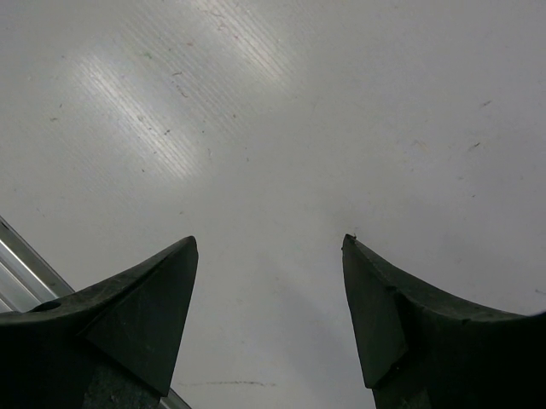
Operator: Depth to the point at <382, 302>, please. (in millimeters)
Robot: Approx. 89 millimeters
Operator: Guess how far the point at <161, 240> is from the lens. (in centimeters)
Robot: Approx. 31.8 centimeters
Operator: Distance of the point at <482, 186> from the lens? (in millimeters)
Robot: Approx. 292 millimeters
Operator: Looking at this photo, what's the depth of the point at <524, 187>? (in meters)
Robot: Approx. 0.290 meters
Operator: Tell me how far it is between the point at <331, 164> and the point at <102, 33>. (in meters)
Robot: Approx. 0.233 meters
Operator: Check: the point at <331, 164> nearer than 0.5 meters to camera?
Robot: Yes
